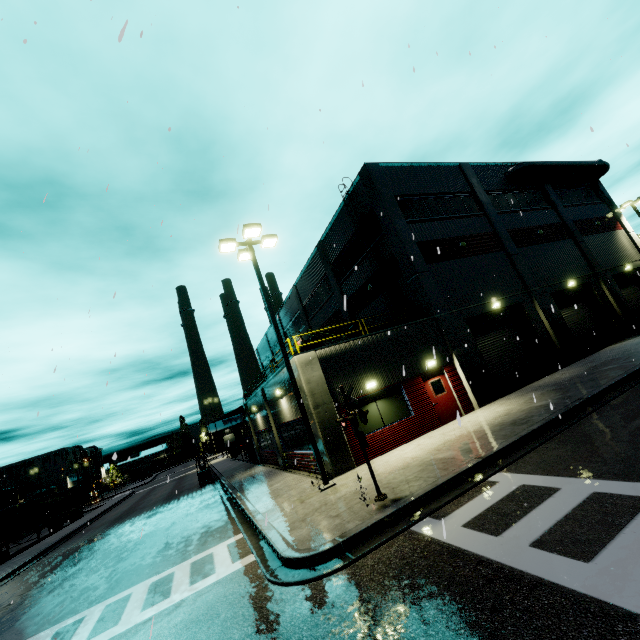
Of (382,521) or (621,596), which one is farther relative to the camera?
(382,521)

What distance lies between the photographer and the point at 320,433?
489 inches

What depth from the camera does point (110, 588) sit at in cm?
961

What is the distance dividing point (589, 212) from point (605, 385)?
2288 cm

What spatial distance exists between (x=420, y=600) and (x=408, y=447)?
854cm

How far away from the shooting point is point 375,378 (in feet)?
47.0

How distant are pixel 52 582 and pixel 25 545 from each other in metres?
30.3

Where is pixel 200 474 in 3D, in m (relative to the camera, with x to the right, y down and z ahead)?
(-9.97, 12.89, 26.69)

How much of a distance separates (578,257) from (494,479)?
23488mm

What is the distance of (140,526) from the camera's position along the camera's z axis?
18406mm

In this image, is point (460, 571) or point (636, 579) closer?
point (636, 579)

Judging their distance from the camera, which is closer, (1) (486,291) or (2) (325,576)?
(2) (325,576)

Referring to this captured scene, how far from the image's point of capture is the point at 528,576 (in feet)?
13.7

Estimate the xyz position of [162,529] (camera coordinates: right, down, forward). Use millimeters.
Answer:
(-7571, 10071, 15383)

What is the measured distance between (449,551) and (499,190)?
2475 cm

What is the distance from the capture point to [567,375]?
15.7m

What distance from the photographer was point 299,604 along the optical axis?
537 cm

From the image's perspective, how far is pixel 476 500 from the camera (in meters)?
6.79

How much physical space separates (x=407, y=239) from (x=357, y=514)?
14.3 meters

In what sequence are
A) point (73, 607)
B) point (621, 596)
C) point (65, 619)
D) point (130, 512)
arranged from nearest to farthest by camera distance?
1. point (621, 596)
2. point (65, 619)
3. point (73, 607)
4. point (130, 512)

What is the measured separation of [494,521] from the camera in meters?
5.75

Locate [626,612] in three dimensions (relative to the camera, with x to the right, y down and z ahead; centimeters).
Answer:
(310, 296, 324)

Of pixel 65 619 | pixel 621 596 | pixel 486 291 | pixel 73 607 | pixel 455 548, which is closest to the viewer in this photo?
pixel 621 596
